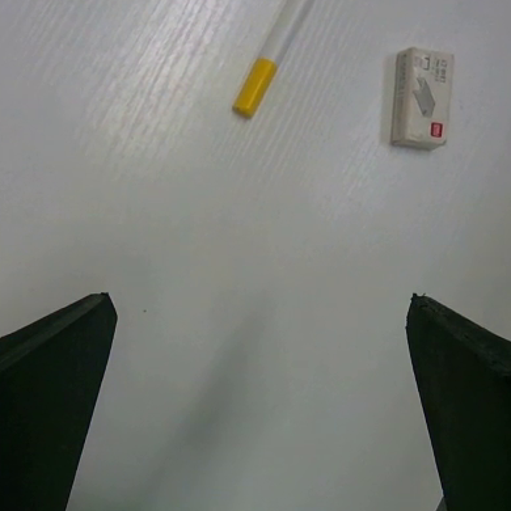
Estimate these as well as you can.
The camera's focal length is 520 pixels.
(1) Between the yellow-ended white pen at (261,75) and the small beige eraser at (423,71), which would min() with key set to pixel x return, the yellow-ended white pen at (261,75) or the small beige eraser at (423,71)?
Solution: the yellow-ended white pen
(2) If you edit the photo so the yellow-ended white pen at (261,75) and the small beige eraser at (423,71) trade places, would the yellow-ended white pen at (261,75) then be on the left or right of the small beige eraser at (423,71)?
Solution: right
